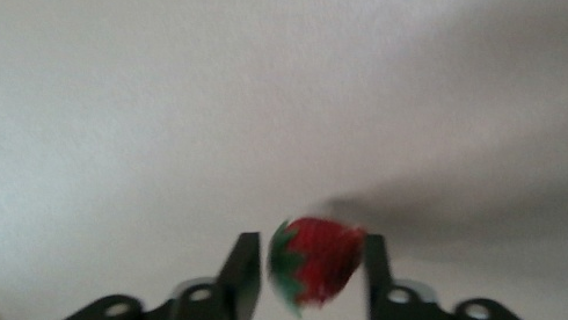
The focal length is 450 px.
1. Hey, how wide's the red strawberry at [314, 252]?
I'd say 29mm.
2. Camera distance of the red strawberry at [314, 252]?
152mm.
